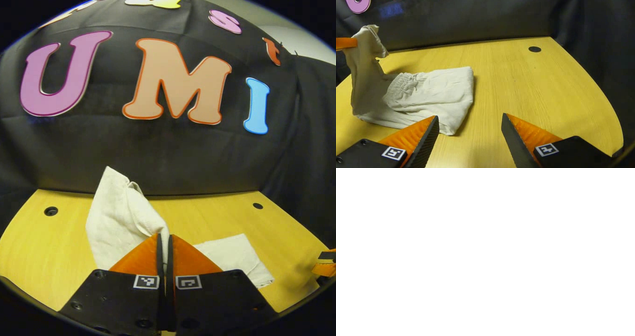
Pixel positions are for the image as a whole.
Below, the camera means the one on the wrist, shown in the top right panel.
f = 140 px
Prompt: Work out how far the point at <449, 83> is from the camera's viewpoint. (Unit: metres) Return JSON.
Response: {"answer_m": 0.376}

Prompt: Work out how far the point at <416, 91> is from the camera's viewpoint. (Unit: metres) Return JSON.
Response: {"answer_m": 0.370}

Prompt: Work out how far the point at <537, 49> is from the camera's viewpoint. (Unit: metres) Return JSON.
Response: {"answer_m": 0.540}

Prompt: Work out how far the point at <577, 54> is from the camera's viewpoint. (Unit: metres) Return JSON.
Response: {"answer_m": 0.678}

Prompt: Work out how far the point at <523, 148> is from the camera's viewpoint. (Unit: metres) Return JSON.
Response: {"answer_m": 0.093}

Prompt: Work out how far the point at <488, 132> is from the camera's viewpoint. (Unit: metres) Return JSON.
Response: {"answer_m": 0.279}

